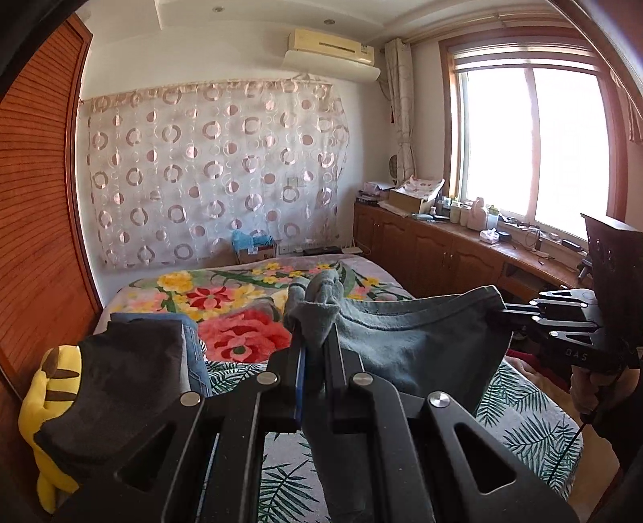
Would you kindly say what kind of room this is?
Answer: A bedroom
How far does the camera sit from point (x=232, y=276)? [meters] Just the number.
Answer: 1.232
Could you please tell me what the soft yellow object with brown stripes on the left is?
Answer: It is a plush toy.
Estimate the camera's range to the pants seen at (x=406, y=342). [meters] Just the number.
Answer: 0.158
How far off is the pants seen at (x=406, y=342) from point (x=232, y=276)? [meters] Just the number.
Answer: 1.181
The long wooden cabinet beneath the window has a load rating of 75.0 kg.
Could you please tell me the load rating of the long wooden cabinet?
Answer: The cabinet's load rating is 75.0 kg.
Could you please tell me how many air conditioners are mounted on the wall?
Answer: One
